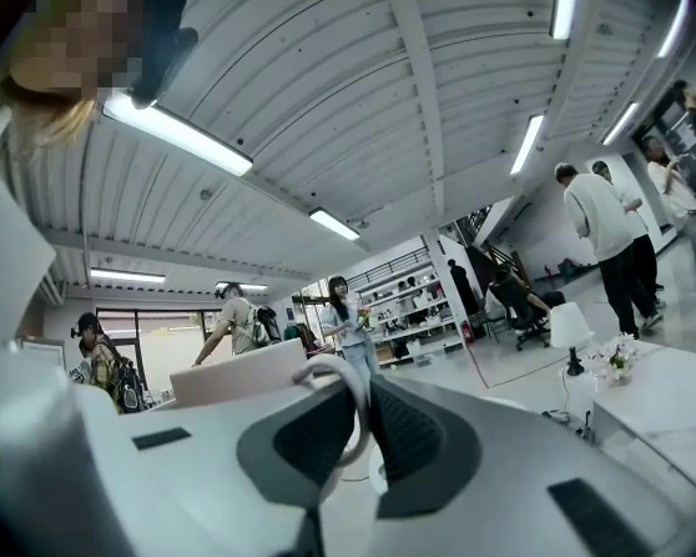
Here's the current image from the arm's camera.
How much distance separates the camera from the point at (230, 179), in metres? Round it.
Somewhere near 1.76m.

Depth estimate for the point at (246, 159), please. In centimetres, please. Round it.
The point at (246, 159) sits about 128cm away.

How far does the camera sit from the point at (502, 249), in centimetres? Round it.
I'd say 540cm.

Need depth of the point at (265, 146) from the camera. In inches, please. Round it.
Close to 62in.

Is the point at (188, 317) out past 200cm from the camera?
Yes

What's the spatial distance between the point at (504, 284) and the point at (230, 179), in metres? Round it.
It comes to 3.49m.

